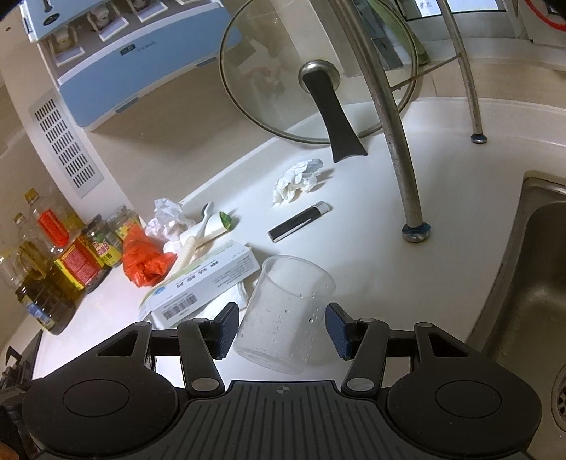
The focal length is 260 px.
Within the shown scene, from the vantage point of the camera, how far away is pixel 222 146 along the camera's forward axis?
18.39 inches

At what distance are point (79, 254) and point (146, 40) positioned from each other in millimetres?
470

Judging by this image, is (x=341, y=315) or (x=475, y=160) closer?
(x=341, y=315)

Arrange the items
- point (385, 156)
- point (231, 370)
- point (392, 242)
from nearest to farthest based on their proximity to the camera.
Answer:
1. point (231, 370)
2. point (392, 242)
3. point (385, 156)

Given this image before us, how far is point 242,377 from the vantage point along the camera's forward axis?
196 millimetres

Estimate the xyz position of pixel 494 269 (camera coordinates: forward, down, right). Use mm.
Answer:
(162, 20, 173)

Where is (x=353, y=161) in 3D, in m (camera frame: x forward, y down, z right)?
(0.404, -0.134, 0.120)

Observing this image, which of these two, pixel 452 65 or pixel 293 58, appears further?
pixel 293 58

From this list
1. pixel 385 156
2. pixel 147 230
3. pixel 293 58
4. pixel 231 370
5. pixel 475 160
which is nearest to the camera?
pixel 231 370

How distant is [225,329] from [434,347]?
0.274ft

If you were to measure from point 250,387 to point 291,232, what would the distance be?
0.28 m

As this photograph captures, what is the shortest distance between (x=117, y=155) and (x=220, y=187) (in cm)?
20.0

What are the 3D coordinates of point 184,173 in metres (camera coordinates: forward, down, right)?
(0.442, -0.128, -0.172)

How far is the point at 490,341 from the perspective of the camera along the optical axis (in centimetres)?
13.6

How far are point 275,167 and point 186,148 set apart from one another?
0.605ft

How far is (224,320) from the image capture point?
0.374 feet

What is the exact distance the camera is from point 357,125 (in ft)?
1.61

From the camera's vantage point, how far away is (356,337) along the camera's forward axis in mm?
96

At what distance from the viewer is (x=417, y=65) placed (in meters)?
0.32

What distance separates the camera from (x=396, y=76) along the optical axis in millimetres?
377

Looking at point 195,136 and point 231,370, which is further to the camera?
point 195,136

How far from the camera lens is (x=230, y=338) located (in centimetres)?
11.6

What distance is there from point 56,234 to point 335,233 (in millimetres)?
587
